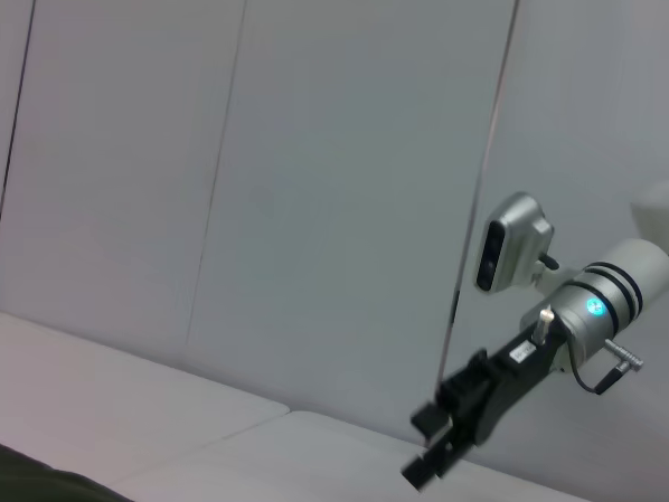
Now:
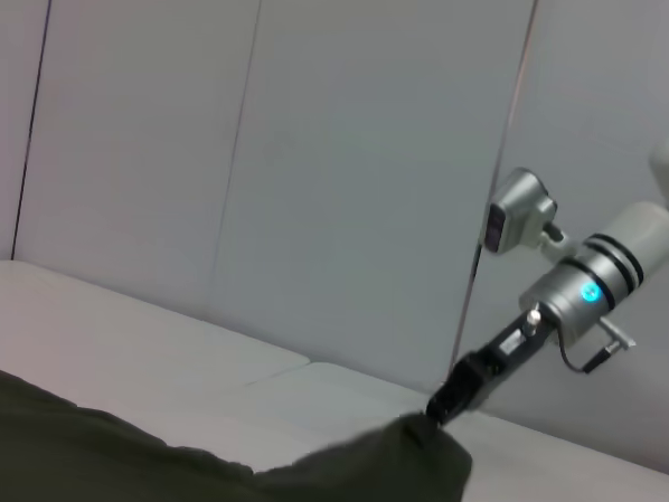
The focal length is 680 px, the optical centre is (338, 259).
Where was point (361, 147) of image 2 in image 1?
[338, 194]
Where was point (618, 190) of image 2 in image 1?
[590, 236]
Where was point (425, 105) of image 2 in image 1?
[400, 153]
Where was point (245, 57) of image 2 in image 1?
[222, 106]
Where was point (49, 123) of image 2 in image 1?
[25, 172]
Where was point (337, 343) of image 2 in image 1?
[316, 391]
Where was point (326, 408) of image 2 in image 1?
[306, 461]
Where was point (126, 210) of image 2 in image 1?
[102, 258]
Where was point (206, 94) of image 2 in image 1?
[183, 142]
